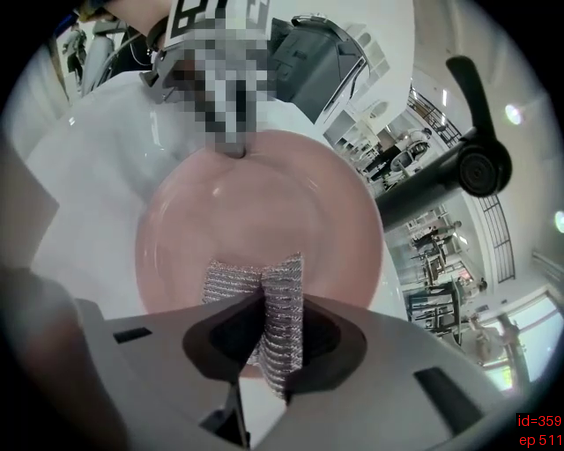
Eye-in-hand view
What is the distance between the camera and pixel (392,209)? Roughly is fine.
Depth: 4 inches.
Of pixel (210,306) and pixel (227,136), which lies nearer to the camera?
Going with pixel (210,306).
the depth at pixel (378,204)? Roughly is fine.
Its depth is about 5 inches.
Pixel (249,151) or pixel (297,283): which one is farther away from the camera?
Pixel (249,151), I'd say.
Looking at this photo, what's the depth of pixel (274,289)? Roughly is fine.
The camera is 3 inches from pixel (274,289).
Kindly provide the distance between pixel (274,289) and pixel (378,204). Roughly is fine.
Close to 5 inches.
